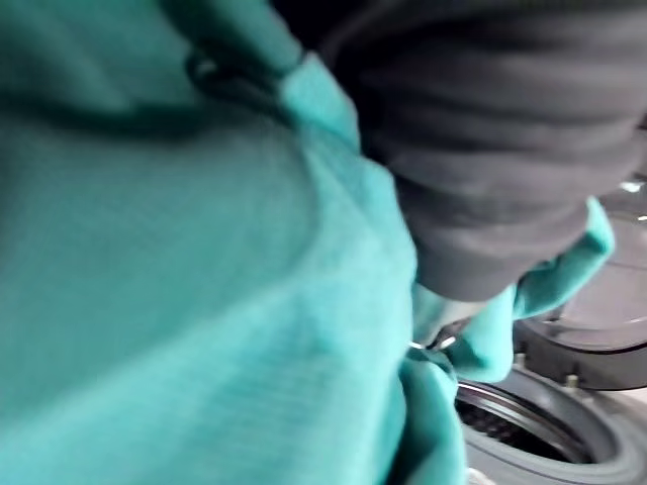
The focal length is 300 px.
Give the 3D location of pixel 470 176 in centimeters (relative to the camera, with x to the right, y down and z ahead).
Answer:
(2.7, -1.5, 6.0)

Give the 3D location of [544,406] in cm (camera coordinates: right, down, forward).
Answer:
(30.6, 22.6, 43.8)

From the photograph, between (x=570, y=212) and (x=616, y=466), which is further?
(x=616, y=466)

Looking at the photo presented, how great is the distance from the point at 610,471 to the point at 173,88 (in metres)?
0.451

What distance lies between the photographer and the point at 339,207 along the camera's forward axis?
49 millimetres

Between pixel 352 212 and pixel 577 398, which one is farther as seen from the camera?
pixel 577 398

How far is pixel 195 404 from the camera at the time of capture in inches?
1.55

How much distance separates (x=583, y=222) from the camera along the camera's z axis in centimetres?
9.1

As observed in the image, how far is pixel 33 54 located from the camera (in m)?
0.037

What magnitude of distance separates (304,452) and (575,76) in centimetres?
6.7

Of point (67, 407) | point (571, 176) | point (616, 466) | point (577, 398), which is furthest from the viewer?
point (577, 398)

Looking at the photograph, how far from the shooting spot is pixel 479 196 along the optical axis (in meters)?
0.066

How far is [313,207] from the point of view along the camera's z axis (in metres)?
0.047

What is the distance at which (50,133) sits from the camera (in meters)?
0.037

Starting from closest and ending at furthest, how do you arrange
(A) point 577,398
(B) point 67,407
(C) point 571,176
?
(B) point 67,407 < (C) point 571,176 < (A) point 577,398

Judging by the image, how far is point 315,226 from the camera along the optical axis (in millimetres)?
46

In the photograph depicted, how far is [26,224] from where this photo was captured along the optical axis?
1.34 inches

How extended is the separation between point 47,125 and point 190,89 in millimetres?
18

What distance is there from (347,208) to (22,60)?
4.6 centimetres

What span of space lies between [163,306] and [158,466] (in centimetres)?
1.9

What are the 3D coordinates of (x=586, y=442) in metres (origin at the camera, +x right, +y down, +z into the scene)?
(0.322, 0.243, 0.381)

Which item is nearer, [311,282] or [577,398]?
[311,282]
